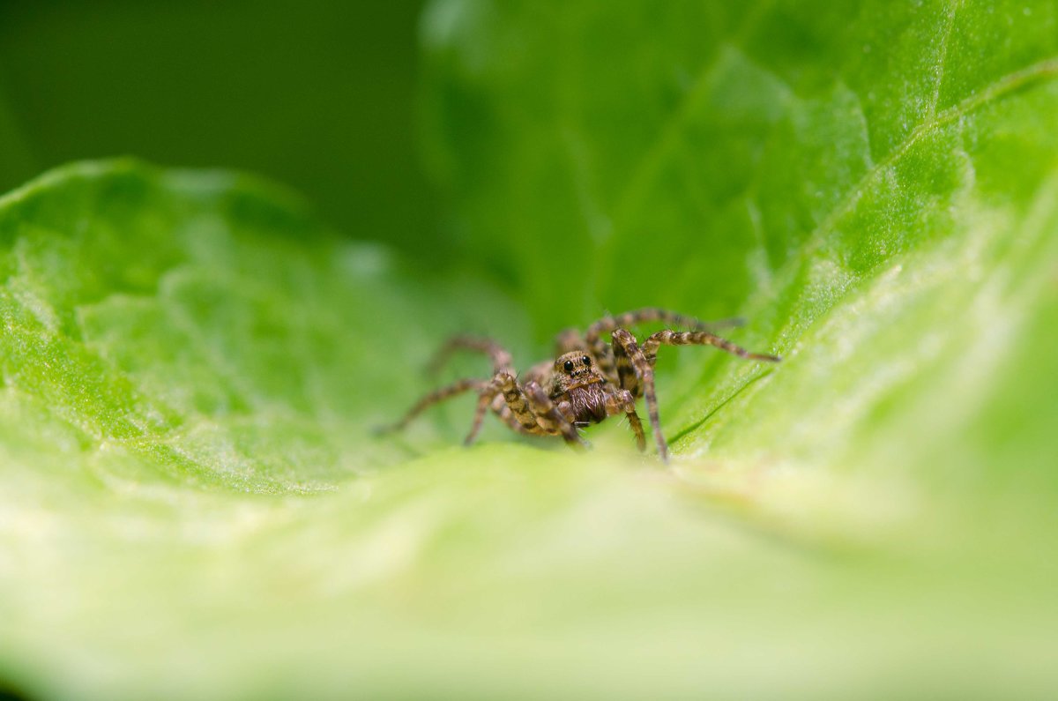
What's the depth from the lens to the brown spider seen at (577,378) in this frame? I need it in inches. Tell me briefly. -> 2.2 inches or so.
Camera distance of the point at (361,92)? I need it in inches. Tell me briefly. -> The point at (361,92) sits about 2.4 inches away.
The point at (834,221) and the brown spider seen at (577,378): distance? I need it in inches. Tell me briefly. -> Somewhere around 0.6 inches.
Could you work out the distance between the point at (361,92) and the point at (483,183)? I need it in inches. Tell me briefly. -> Somewhere around 0.3 inches.
